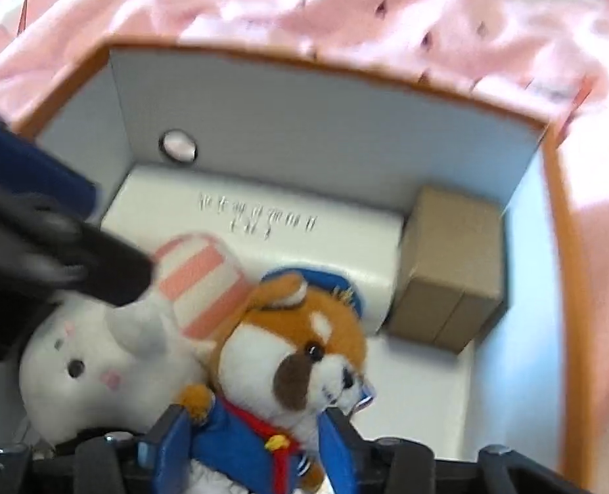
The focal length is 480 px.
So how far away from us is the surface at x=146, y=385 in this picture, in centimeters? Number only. 16.8
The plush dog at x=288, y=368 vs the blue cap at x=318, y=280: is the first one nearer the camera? Yes.
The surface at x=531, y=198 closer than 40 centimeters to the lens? Yes.
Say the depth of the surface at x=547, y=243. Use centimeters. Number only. 17.5
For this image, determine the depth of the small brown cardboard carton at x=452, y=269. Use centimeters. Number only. 21.1
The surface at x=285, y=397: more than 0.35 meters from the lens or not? No.
